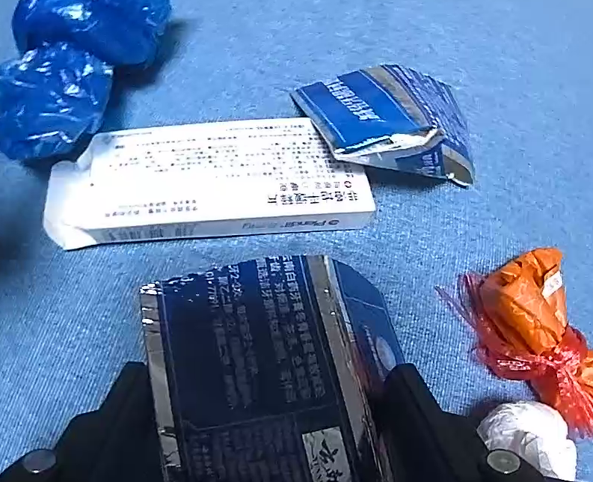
pixel (580, 360) observed depth = 134 mm
depth gap pixel (503, 84) vs pixel (558, 242) = 54 mm
pixel (475, 135) vs pixel (10, 205) farther = pixel (475, 135)
